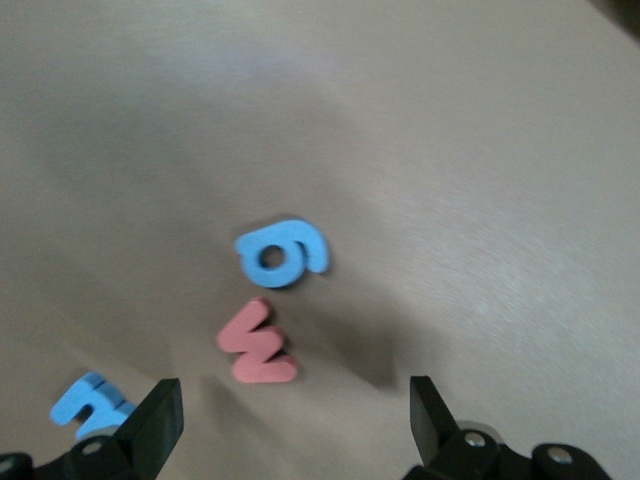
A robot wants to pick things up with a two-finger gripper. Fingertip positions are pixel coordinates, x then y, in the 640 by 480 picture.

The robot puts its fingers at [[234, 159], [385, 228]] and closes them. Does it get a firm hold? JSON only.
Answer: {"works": false, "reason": "misses"}

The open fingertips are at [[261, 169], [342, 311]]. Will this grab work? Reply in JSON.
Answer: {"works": true}

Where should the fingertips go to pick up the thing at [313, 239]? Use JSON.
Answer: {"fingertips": [[265, 196], [303, 303]]}

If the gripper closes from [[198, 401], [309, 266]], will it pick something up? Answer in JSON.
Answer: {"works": false, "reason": "blocked"}

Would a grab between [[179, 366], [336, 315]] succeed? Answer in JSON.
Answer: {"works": true}

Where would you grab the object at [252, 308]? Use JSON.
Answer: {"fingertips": [[209, 365], [307, 321]]}

